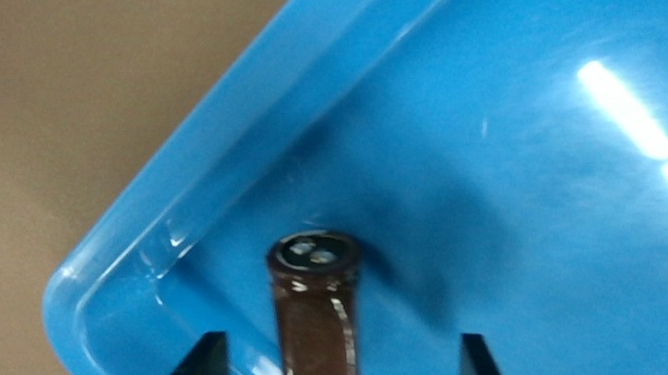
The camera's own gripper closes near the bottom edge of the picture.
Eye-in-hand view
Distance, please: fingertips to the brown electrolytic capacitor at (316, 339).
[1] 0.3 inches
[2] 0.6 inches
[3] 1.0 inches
[3] 1.0 inches
